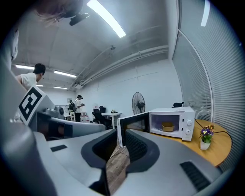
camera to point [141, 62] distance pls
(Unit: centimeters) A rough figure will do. Approximately 212 cm.
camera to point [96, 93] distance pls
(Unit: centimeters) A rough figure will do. Approximately 330 cm.
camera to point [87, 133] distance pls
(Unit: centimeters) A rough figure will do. Approximately 8 cm.
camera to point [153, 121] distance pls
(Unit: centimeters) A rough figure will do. Approximately 65 cm.
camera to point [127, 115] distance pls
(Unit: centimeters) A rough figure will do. Approximately 226 cm.
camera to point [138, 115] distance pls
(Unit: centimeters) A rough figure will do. Approximately 50 cm.
